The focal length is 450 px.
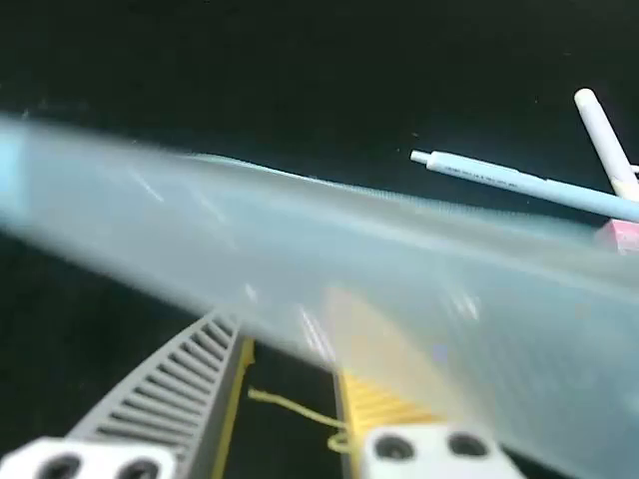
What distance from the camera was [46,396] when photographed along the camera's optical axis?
190mm

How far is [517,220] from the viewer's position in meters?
0.242

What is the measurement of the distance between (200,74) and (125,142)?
0.072 metres

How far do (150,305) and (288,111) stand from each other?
5.75 inches

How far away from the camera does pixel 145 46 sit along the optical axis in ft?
1.037

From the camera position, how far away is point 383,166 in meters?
0.262

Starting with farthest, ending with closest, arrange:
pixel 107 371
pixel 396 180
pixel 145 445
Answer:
pixel 396 180
pixel 107 371
pixel 145 445

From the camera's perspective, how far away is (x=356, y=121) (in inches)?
11.12

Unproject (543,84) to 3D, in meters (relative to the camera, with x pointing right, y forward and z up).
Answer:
(0.158, 0.307, 0.100)

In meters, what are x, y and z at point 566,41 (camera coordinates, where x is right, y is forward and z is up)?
(0.190, 0.334, 0.141)

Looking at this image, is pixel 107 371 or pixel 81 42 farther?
pixel 81 42

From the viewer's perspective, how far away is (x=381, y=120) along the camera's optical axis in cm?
28.3

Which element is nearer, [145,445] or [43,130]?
[145,445]

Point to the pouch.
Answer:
(329,269)

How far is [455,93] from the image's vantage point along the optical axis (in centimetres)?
30.0

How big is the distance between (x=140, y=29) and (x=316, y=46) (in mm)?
126

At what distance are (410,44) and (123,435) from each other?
1.048ft

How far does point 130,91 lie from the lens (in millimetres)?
291
